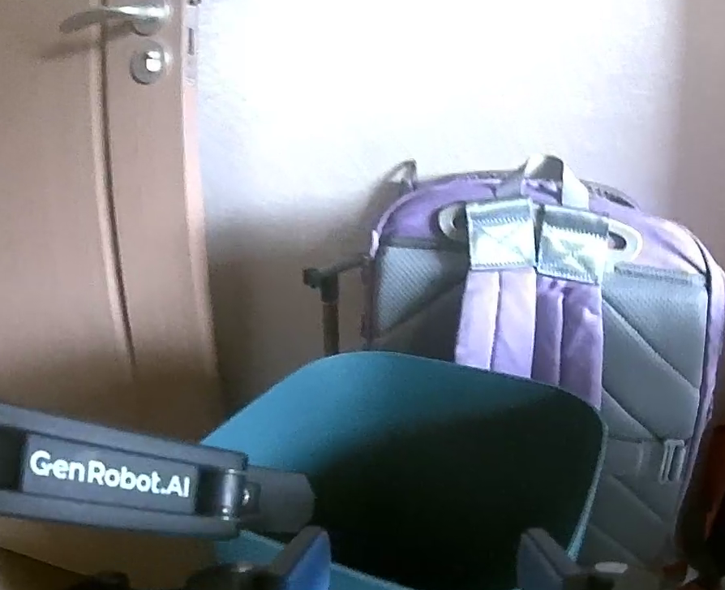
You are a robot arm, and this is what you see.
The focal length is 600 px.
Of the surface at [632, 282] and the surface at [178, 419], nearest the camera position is the surface at [632, 282].
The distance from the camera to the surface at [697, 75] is 0.51 metres.
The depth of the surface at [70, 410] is 0.94 metres.
